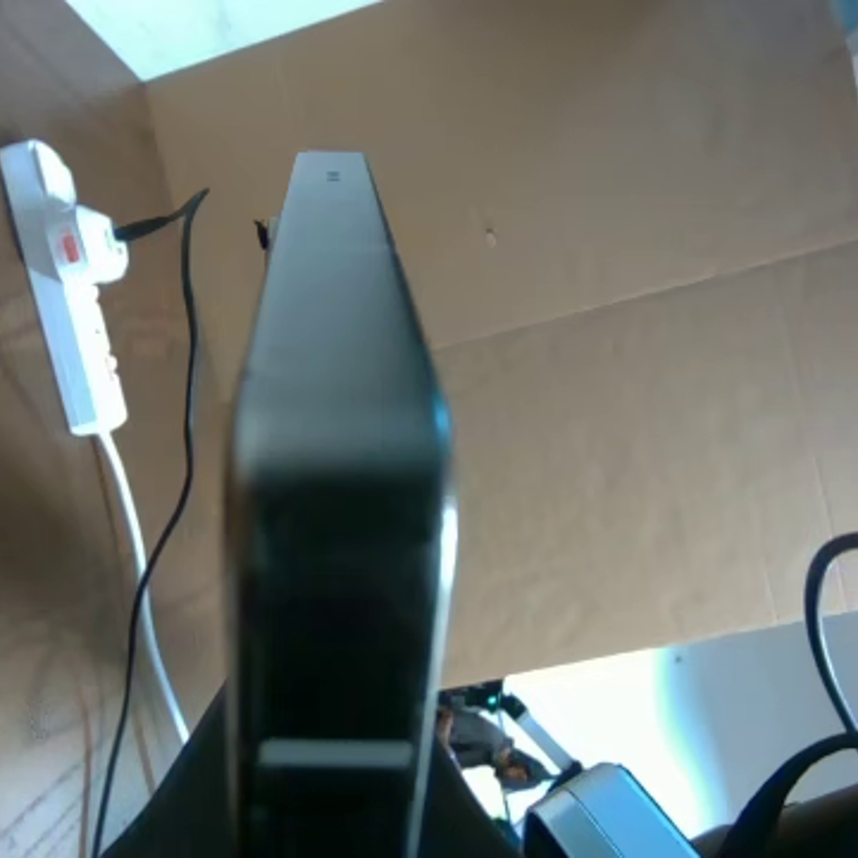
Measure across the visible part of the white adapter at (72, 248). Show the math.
Physical size ≈ 20.4 cm
Endpoints: (44, 143), (120, 423)
Apparent size = √((120 − 44)² + (423 − 143)²) = 290 px
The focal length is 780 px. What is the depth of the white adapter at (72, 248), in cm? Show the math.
Distance = focal length × physical size ÷ apparent size = 780 × 20.4 ÷ 290 = 54.9 cm
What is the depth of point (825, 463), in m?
0.878
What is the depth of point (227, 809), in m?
0.061
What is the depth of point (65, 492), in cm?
51.4
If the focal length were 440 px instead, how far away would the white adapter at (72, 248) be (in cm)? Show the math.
Distance = focal length × physical size ÷ apparent size = 440 × 20.4 ÷ 290 = 31.0 cm
